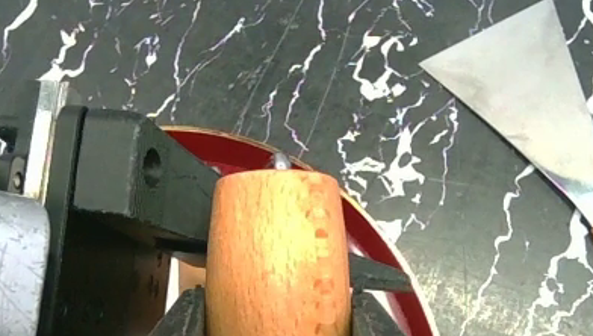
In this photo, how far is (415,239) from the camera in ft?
1.14

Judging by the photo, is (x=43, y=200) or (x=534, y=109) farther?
(x=534, y=109)

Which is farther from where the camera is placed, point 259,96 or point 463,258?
point 259,96

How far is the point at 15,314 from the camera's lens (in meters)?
0.08

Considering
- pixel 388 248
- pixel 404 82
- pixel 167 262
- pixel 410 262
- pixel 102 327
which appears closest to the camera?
pixel 102 327

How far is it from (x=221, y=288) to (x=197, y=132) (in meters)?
0.23

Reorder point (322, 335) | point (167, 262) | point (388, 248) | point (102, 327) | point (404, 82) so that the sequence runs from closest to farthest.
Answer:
point (322, 335)
point (102, 327)
point (167, 262)
point (388, 248)
point (404, 82)

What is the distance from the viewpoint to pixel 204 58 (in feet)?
1.30

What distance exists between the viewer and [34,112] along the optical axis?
136mm

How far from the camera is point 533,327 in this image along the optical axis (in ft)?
1.07

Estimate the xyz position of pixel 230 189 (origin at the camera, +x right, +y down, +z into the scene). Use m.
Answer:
(-0.013, 0.005, 0.134)

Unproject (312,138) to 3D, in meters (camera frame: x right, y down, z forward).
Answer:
(0.009, -0.016, 0.373)

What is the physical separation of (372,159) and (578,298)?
0.13 metres

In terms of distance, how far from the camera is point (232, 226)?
131 millimetres

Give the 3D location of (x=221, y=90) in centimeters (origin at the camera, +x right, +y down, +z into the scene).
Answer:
(-4.4, -4.5, 38.9)

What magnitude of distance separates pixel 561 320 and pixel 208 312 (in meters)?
0.25

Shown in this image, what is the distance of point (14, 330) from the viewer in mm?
81

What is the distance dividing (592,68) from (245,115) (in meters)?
0.19

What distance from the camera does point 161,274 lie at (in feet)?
0.63

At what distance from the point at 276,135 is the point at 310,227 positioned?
0.820ft

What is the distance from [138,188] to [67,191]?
0.01 m

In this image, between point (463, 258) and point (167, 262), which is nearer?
point (167, 262)

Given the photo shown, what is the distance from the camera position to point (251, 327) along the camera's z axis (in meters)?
0.12
